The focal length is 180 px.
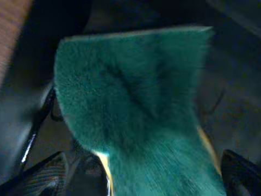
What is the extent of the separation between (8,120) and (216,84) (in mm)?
131

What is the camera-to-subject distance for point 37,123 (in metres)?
0.114

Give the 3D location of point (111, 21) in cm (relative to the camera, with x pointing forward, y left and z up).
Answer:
(10.0, 1.1, 4.3)

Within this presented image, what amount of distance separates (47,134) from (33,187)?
0.158 ft

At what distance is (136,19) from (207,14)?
0.041m

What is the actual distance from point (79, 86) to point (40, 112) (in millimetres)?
37

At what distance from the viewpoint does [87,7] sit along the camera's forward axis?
99 mm

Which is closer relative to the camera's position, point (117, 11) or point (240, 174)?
point (240, 174)

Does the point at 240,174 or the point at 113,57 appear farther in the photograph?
the point at 113,57

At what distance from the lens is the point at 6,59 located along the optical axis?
0.107 m

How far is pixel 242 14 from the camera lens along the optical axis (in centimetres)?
9.8

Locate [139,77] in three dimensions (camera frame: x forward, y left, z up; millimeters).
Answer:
(98, -5, 12)

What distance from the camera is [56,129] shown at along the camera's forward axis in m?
0.115

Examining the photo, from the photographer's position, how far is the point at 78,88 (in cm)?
9.4

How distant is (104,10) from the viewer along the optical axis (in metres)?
0.099

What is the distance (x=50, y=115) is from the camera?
113 mm
